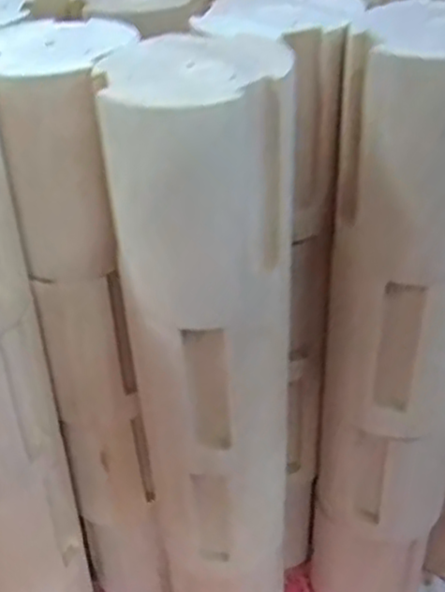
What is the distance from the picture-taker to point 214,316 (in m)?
0.32

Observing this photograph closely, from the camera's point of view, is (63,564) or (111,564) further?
(111,564)

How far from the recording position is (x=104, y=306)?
0.37 meters

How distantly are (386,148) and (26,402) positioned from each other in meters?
0.20

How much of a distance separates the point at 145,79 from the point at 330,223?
125 millimetres

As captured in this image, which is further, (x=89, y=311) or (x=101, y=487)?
(x=101, y=487)

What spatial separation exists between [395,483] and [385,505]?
0.073 ft

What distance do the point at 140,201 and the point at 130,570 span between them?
327 millimetres

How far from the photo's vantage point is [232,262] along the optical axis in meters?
0.31

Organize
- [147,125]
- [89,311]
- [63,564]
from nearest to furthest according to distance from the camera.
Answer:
[147,125] → [89,311] → [63,564]

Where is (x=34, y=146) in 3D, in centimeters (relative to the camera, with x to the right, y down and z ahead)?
(-8.2, -6.4, 32.5)

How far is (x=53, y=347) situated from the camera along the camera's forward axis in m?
0.38

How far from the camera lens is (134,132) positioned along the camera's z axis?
27.7cm

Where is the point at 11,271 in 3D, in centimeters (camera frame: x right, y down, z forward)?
(-9.6, -1.1, 33.2)

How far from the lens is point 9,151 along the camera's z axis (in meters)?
0.33

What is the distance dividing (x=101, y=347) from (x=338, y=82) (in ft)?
0.57

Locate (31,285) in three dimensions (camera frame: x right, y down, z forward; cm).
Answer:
(-9.5, -0.5, 36.3)

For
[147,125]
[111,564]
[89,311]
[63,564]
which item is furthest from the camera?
[111,564]

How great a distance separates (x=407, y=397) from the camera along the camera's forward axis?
394mm

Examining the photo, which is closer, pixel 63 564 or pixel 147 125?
pixel 147 125

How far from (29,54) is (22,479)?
20.3cm

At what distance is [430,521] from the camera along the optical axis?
46.7 centimetres

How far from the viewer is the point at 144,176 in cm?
28.7
